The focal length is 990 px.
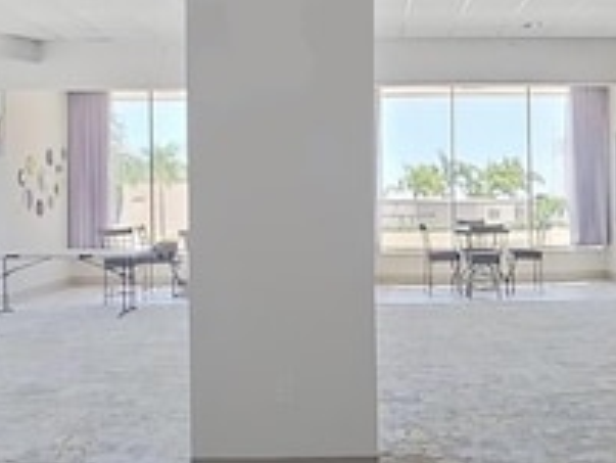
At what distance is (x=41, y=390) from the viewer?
6.61m

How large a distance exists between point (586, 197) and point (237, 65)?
11.1 meters

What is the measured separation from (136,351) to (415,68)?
17.3ft

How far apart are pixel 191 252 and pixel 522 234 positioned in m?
11.1

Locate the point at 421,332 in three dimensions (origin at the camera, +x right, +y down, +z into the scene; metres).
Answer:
(1.04, 0.91, 8.96)

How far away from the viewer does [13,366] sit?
7.64 meters

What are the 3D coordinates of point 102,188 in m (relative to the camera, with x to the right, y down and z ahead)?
(-3.01, -0.65, 14.88)

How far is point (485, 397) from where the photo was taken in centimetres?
601

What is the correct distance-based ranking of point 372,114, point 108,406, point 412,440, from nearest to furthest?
point 372,114
point 412,440
point 108,406

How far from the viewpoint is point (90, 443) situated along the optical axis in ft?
16.9

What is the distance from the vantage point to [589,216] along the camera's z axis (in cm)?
1428

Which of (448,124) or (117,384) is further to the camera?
(448,124)

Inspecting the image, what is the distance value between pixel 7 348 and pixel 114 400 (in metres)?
2.74

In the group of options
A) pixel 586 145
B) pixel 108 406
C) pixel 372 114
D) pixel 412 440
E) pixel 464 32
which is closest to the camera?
pixel 372 114

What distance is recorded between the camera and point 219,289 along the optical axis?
4.09 meters

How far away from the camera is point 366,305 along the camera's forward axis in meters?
4.07

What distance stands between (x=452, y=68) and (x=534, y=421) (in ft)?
23.2

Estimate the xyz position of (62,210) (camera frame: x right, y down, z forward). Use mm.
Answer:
(-3529, -324, 14646)

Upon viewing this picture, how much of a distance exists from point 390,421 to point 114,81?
7.82 meters

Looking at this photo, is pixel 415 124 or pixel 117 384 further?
pixel 415 124

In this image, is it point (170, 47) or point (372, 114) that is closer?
point (372, 114)

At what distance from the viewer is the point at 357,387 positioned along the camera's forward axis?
407cm

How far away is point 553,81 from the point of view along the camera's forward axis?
1185cm
